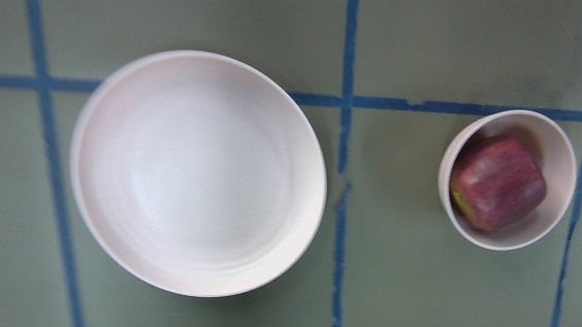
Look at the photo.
The apple vs the bowl located at (x=542, y=136): smaller in real life is the apple.
To be in the horizontal centre of the wrist-camera image, the apple would need to be nudged to the left.
